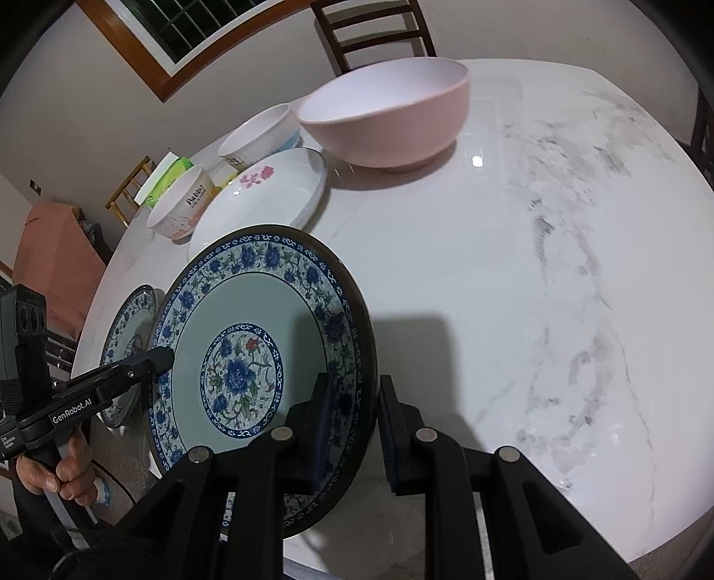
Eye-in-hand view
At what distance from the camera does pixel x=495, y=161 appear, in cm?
19.0 cm.

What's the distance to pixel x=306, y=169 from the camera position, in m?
0.256 m.

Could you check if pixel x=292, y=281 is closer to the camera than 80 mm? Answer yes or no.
No.

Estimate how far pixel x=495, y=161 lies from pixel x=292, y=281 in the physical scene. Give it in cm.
19.8 cm.

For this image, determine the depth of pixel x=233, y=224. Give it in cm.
28.8 cm.

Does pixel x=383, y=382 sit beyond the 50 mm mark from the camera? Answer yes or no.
Yes.

